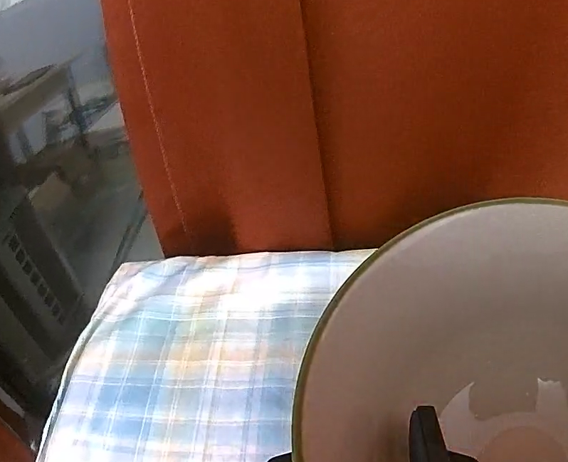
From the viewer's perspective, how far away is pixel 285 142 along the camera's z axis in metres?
0.343

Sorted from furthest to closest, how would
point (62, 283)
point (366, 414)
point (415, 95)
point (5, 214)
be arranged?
1. point (62, 283)
2. point (5, 214)
3. point (415, 95)
4. point (366, 414)

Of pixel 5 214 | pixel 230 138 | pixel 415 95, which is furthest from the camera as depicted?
pixel 5 214

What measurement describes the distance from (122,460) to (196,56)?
0.300m

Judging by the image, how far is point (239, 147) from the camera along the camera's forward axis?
36.1cm

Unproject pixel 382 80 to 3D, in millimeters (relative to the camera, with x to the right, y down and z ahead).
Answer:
(67, -111, 302)

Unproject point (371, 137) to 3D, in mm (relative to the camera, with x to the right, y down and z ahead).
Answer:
(66, -75, 336)

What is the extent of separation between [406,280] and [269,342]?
241 millimetres

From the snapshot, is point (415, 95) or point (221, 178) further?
point (221, 178)

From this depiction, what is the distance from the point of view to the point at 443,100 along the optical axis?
308 millimetres

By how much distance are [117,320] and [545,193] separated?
414 mm

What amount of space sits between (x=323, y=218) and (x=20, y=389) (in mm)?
1081

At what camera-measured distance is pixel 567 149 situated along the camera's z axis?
320 millimetres

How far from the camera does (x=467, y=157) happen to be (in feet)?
1.122

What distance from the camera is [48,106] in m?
1.605

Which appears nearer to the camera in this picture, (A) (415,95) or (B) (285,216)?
(A) (415,95)

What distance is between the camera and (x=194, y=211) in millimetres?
429

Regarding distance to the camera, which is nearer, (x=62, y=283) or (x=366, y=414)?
(x=366, y=414)

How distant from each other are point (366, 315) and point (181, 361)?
26.4 centimetres

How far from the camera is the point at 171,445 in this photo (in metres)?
0.280

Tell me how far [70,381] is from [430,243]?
0.340m

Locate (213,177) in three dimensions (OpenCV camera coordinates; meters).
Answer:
(-0.064, -0.049, 0.393)

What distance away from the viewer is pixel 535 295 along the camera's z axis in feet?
0.391
